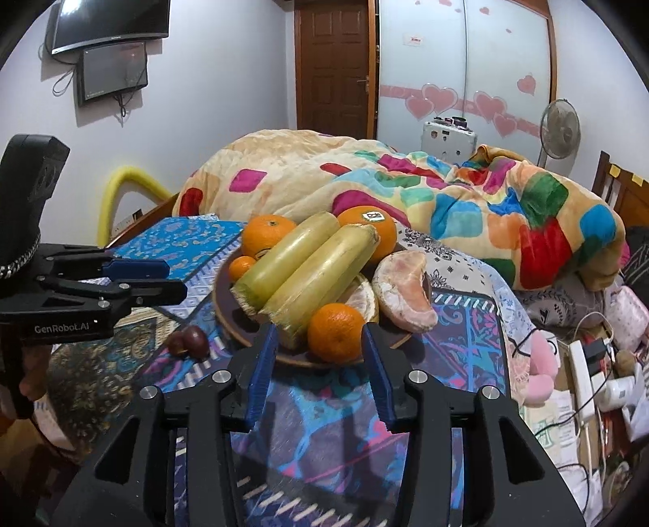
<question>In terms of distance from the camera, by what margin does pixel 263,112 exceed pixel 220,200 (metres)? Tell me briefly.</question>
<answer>1.398 m farther.</answer>
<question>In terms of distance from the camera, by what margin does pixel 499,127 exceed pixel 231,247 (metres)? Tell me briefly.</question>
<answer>1.005 m farther.</answer>
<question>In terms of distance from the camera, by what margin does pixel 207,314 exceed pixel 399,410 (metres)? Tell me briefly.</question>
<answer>0.147 m farther.</answer>
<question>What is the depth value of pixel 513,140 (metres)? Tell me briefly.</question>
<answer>That's 1.304 m.</answer>
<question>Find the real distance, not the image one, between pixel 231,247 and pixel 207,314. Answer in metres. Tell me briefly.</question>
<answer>It comes to 0.114 m.</answer>
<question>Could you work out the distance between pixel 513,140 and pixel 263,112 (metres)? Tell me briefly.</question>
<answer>I'd say 2.210 m.</answer>
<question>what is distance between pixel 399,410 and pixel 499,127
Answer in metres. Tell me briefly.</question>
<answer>It's about 2.168 m.</answer>
